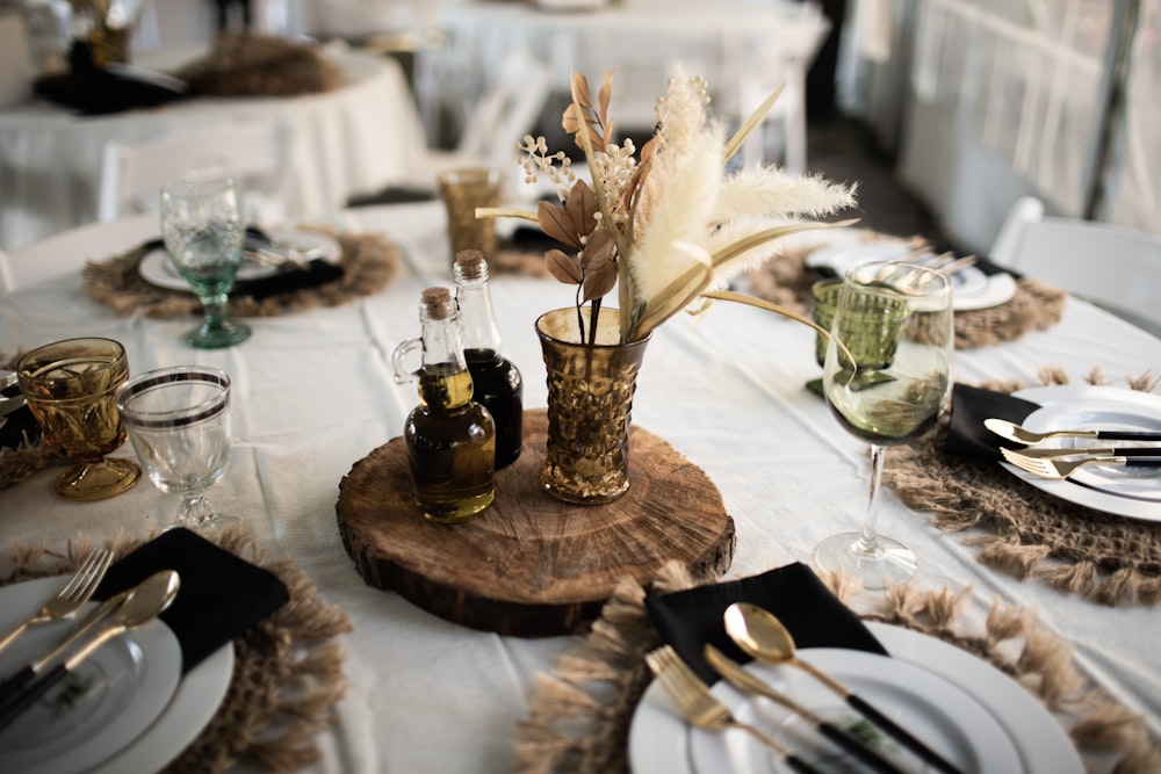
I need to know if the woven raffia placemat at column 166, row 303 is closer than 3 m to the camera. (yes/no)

yes

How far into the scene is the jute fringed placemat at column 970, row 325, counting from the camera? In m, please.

around 1.38 m

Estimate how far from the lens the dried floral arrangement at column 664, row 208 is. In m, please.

around 0.88 m

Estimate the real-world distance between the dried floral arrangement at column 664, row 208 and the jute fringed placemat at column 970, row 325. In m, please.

around 0.62 m

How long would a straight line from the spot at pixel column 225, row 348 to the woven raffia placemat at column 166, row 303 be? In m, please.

around 0.12 m

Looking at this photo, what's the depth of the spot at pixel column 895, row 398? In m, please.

around 0.98 m

